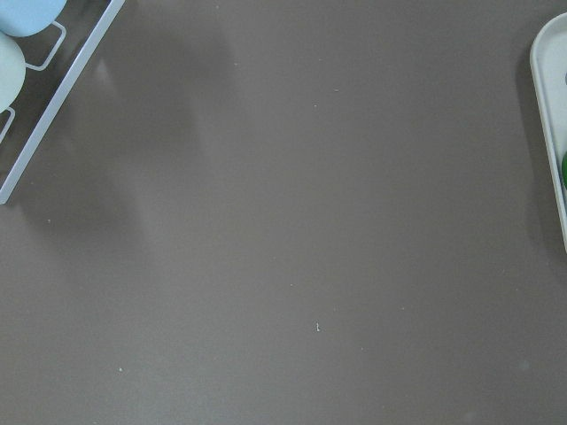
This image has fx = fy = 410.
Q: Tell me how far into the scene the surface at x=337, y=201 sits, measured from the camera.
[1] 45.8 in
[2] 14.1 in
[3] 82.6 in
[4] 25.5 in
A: [2] 14.1 in
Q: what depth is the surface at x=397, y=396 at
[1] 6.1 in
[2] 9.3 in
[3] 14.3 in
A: [3] 14.3 in
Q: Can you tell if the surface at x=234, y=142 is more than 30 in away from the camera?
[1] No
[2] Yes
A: [1] No
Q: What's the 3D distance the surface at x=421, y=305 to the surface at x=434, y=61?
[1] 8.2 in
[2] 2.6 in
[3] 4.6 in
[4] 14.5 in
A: [1] 8.2 in
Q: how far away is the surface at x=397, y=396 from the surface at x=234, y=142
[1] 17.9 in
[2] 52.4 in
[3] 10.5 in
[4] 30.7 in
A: [3] 10.5 in
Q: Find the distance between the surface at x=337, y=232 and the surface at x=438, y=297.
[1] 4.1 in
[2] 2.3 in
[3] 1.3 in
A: [1] 4.1 in
